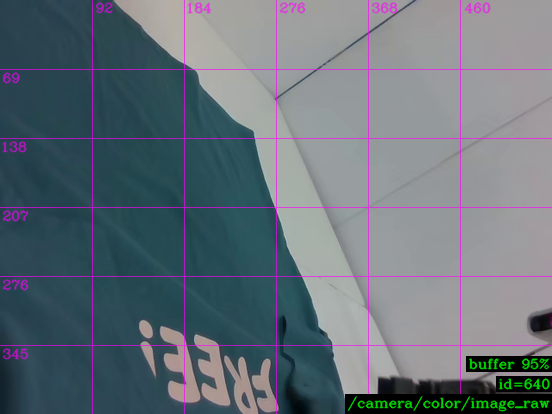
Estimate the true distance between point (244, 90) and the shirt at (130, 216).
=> The vector from point (244, 90) to the shirt at (130, 216) has a length of 63.2 centimetres.
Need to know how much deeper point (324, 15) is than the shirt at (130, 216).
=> The difference in camera distance, point (324, 15) minus the shirt at (130, 216), is 67.2 centimetres.
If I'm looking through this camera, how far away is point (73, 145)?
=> From where the picture was taken, point (73, 145) is about 40.0 centimetres away.
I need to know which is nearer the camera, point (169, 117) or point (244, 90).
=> In the comparison between point (169, 117) and point (244, 90), the closer to the camera is point (169, 117).
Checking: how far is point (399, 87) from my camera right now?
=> Judging by eye, point (399, 87) is 105.3 centimetres from the camera.
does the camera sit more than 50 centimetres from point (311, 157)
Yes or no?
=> yes
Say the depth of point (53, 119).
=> Along the camera's viewing axis, point (53, 119) is 39.3 centimetres out.
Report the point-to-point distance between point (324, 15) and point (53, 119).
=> As the crow flies, point (324, 15) to point (53, 119) is 81.7 centimetres.
